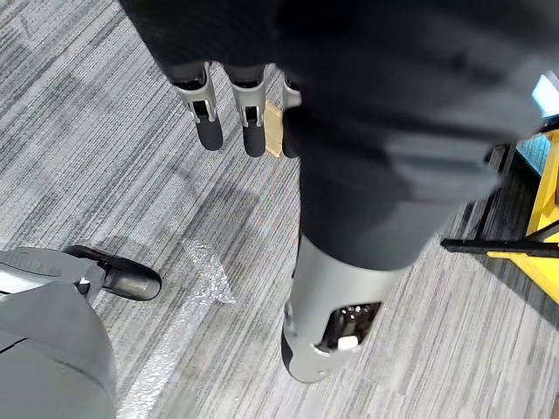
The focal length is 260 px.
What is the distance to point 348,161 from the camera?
0.05 m

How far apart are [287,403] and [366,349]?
0.26 metres

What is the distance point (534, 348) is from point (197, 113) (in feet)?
4.28

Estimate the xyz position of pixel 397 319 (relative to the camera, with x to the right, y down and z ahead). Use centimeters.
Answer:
(33.5, 31.2, 80.2)

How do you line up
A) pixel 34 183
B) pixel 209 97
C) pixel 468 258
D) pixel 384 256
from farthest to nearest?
pixel 468 258
pixel 34 183
pixel 209 97
pixel 384 256

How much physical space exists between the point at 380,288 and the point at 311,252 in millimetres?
24

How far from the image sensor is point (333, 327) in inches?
3.83

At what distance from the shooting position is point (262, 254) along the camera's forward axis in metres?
0.69

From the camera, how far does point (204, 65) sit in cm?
9.7

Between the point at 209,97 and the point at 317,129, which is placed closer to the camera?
the point at 317,129

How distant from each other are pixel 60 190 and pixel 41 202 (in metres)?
0.04

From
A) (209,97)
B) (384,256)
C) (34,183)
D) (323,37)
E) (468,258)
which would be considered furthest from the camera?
(468,258)

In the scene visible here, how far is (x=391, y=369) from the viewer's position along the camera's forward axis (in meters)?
0.78

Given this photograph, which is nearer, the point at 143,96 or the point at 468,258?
the point at 143,96

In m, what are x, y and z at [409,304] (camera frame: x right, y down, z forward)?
(0.376, 0.269, 0.816)

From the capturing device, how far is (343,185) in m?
0.06

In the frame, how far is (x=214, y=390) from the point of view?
63.1cm

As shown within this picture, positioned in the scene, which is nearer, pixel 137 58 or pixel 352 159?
pixel 352 159

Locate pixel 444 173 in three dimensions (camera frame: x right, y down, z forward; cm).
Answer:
(3.1, -0.9, 5.2)

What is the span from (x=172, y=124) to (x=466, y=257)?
981 mm

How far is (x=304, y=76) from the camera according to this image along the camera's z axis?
5.2 centimetres

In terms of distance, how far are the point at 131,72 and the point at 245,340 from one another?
0.71m

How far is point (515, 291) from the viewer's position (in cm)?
91.6
